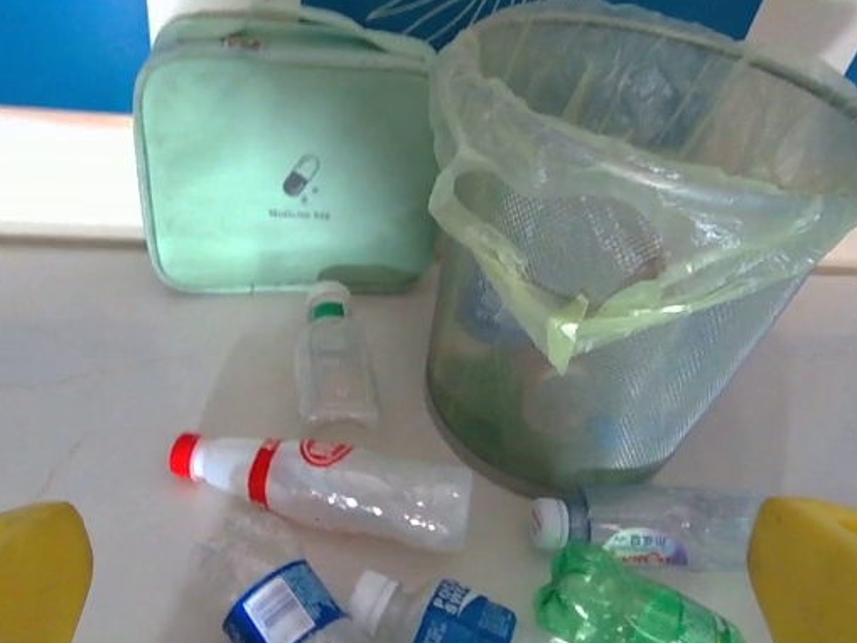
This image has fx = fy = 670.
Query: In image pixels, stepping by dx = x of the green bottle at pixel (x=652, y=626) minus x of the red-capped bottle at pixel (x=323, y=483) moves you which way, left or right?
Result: Right
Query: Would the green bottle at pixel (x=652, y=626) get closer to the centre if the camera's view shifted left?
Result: No
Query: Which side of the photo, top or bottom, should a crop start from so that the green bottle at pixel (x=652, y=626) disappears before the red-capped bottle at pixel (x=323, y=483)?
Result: Bottom
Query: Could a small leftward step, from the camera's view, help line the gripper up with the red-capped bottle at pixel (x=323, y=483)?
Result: Yes
